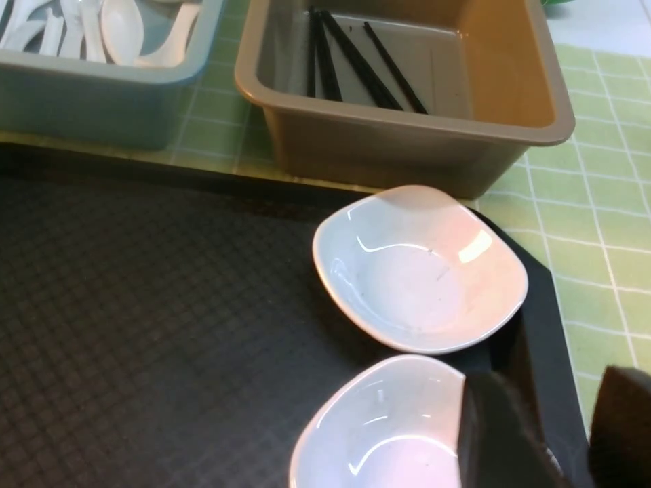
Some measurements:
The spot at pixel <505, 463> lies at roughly 0.076 metres from the camera.
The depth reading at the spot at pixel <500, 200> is 0.493 metres.
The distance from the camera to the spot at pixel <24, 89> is 0.430 metres.
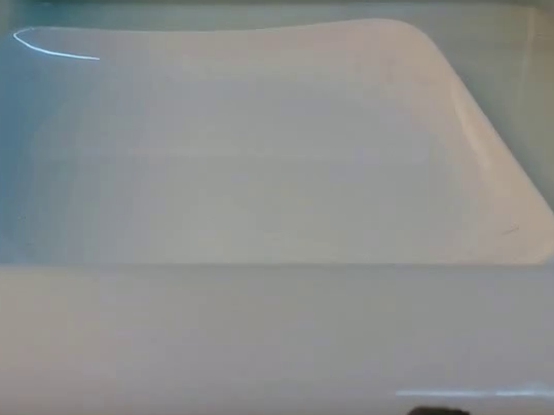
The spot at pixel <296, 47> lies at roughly 0.491 metres from the camera.
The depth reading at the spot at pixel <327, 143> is 0.424 metres.
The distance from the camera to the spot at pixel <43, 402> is 0.119 metres.
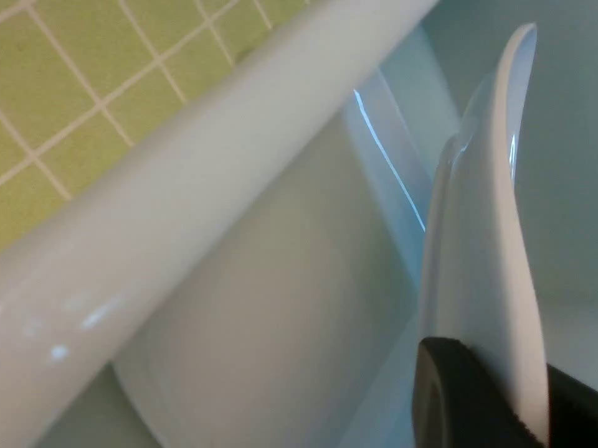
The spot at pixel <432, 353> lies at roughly 0.112 metres from the camera.
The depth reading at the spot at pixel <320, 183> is 0.325 metres.
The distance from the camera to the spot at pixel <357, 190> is 0.350 metres.
